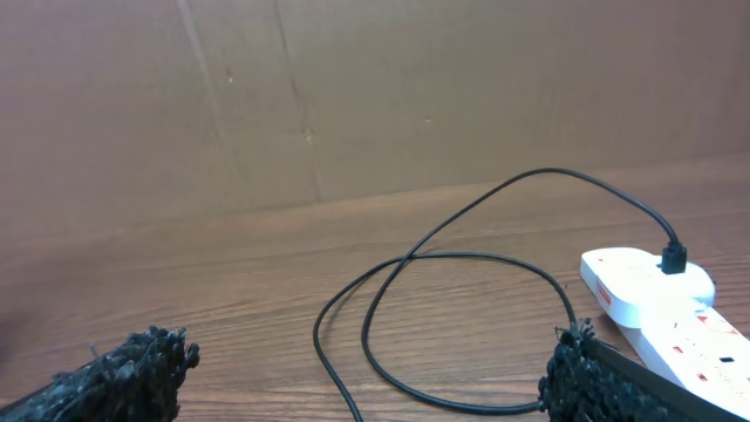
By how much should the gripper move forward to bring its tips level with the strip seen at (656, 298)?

That'd be 14.6 centimeters.

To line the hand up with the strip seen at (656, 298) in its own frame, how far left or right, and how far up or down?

It's 20.1 centimeters to the right and 9.7 centimeters down.

